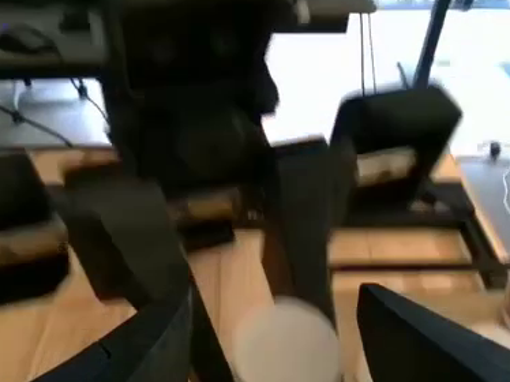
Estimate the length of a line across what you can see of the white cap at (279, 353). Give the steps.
Physical span: about 2.4 cm
Edges: (233, 353), (340, 353)
Span in pixels = 340 - 233 = 107 px
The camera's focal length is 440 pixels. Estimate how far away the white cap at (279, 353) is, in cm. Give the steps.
Distance from the camera = focal length * physical span / span in pixels = 440 * 2.4 / 107 = 9.9 cm
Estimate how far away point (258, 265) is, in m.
0.540
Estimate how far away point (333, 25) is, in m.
0.794
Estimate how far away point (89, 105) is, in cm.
253.4
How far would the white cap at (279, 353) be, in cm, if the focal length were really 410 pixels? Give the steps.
Distance from the camera = focal length * physical span / span in pixels = 410 * 2.4 / 107 = 9.2 cm
